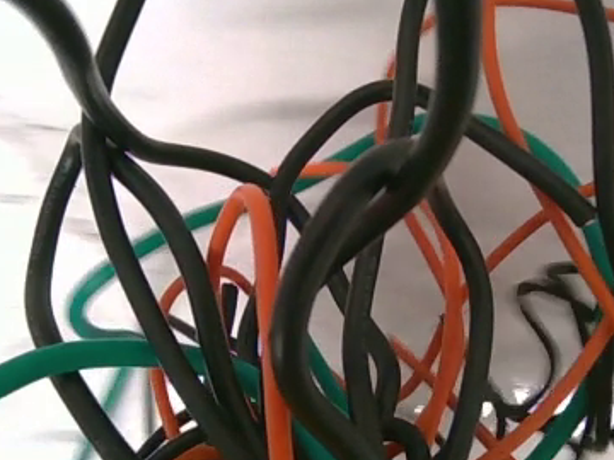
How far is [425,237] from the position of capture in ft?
0.387

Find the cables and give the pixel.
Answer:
(377, 271)

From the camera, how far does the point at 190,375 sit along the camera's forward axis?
0.235 ft

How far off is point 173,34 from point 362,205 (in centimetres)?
8.3

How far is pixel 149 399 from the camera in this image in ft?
0.489

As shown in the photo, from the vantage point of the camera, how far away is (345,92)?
0.119 meters

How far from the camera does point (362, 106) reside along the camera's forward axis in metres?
0.111

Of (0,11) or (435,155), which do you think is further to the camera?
(0,11)

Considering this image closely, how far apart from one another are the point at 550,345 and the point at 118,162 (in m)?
0.079

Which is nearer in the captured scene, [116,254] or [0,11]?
[116,254]

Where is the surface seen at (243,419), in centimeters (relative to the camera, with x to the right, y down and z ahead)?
(-0.7, 2.0, 7.0)

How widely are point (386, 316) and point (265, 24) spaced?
0.187 ft

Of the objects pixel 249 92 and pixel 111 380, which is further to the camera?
pixel 111 380

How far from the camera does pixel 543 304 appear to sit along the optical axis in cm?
11.5

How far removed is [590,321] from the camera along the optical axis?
0.113 m

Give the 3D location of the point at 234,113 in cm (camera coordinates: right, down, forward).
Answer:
(-1.3, -2.2, 12.7)

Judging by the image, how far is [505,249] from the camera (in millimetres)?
115

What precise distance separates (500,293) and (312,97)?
0.159 feet
